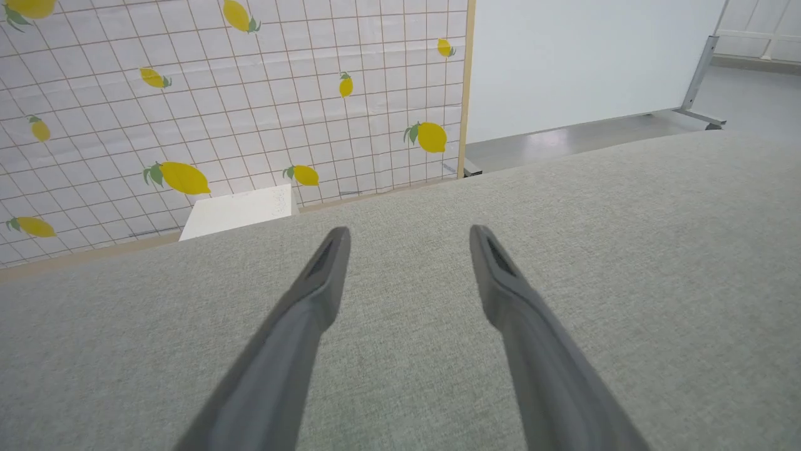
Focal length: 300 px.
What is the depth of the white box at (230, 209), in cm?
63.3
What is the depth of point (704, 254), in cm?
19.6
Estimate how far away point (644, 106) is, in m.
1.235
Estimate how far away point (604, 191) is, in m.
0.271
